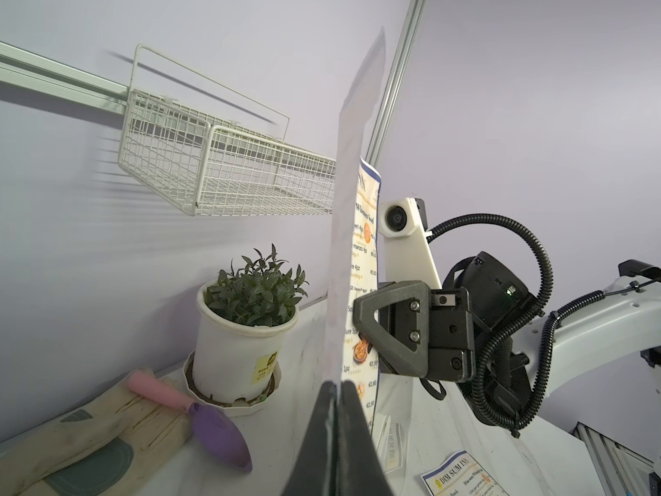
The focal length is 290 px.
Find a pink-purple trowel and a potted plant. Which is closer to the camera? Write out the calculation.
Pink-purple trowel: at (216, 432), depth ~ 38.6 cm
Potted plant: at (248, 302), depth ~ 44.3 cm
Depths: 38.6 < 44.3
Answer: pink-purple trowel
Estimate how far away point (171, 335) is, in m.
0.50
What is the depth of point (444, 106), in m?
0.83
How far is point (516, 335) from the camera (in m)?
0.33
